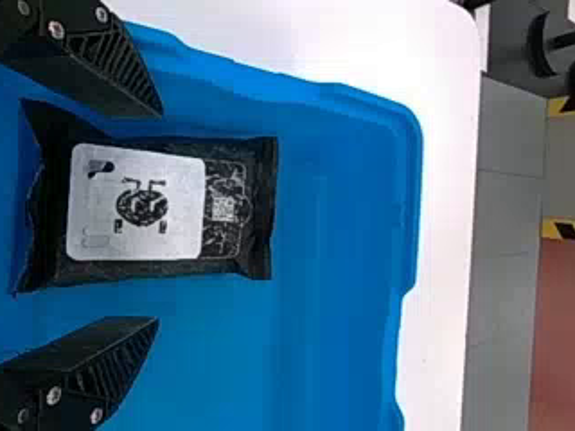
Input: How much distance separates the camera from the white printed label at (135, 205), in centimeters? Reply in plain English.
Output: It's about 20.0 centimetres away.
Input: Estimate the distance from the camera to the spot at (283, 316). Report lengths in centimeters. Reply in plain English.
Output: 30.3 centimetres from the camera.
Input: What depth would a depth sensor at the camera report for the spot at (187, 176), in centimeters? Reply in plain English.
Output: Looks like 21.3 centimetres.
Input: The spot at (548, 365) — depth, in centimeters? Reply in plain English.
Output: Looks like 217.0 centimetres.
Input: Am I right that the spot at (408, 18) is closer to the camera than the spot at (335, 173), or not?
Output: no
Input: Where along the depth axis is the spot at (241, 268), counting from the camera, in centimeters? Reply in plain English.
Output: The camera is 24.2 centimetres from the spot at (241, 268).
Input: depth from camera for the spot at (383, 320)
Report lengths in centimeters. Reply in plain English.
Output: It's roughly 25.5 centimetres from the lens.
